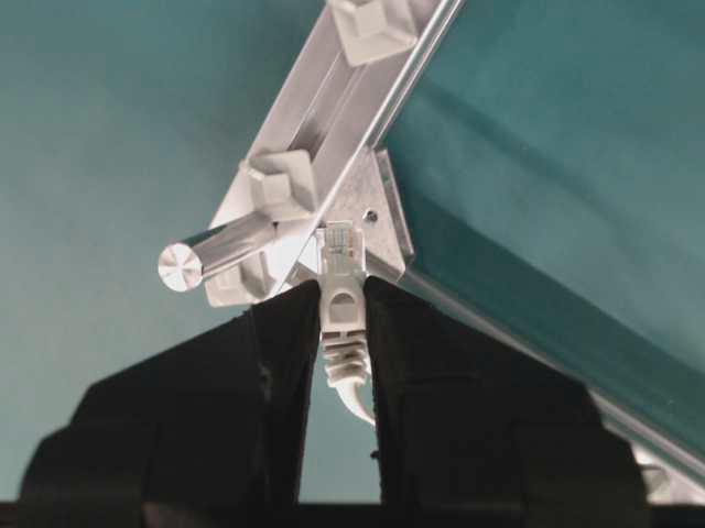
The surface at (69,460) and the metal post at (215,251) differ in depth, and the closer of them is the surface at (69,460).
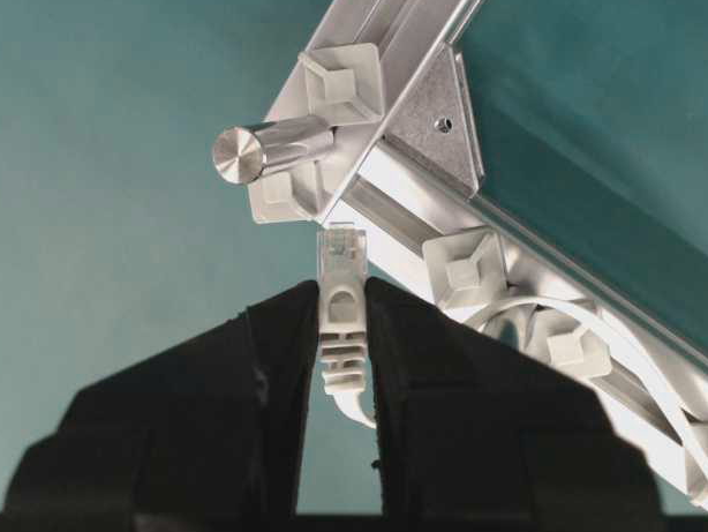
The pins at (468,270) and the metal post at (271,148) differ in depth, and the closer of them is the metal post.
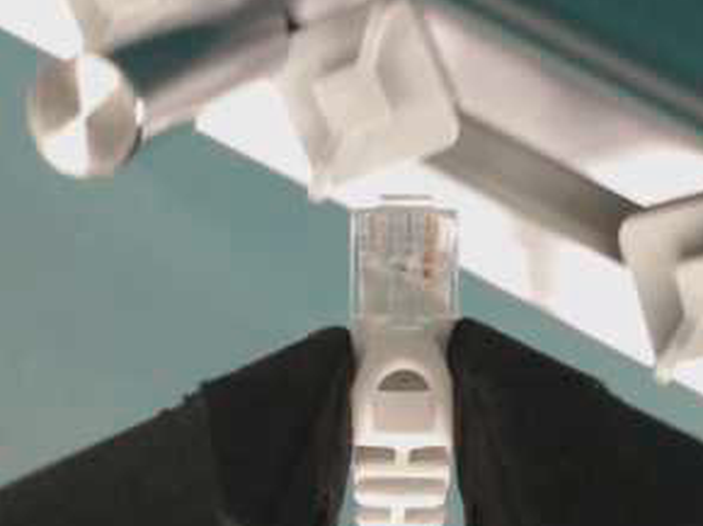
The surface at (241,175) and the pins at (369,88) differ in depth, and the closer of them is the pins at (369,88).
